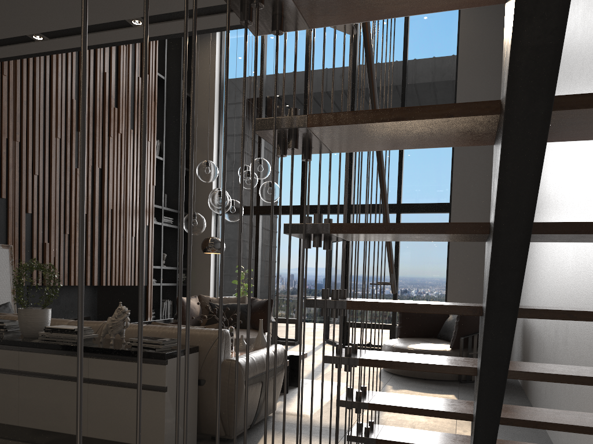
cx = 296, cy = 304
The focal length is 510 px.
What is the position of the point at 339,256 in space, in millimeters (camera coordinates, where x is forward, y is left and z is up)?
(9263, -778, 868)

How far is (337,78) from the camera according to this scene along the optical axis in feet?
29.2

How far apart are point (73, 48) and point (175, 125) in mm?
6010

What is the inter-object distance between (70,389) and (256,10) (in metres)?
2.92

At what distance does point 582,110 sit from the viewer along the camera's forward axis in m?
1.00

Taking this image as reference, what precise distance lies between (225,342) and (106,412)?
2.89ft

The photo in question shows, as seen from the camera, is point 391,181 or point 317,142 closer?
point 317,142

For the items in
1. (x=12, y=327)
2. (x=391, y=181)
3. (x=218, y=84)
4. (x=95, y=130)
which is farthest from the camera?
(x=218, y=84)

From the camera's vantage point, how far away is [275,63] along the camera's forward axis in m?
1.11

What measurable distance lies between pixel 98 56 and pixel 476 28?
5.66 metres

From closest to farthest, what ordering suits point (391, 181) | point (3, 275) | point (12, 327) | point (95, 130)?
point (12, 327)
point (3, 275)
point (95, 130)
point (391, 181)

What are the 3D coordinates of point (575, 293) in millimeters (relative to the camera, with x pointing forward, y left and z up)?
(3304, -1817, 68)

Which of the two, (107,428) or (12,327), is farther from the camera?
(12,327)

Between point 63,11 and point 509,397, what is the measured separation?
201 inches

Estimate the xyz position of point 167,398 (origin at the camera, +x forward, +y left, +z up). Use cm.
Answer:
(310, 79, -57)

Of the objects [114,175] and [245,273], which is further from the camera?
[245,273]

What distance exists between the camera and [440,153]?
8402 millimetres

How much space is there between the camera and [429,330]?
23.6 ft

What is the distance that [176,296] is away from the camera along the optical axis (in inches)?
363

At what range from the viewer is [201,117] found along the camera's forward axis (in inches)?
373

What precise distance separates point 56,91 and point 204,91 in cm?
374

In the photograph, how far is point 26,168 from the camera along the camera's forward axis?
229 inches

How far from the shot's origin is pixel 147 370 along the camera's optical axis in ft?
10.2
